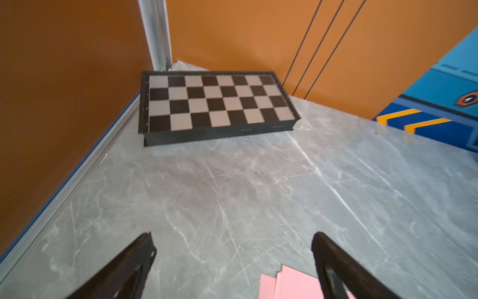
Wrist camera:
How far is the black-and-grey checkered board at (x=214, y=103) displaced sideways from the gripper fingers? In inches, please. Left by 1.5 inches
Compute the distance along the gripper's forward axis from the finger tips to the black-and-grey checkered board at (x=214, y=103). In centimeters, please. 27.3 centimeters
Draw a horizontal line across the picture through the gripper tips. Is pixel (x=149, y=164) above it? Yes
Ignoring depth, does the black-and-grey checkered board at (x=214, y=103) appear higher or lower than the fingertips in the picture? Higher
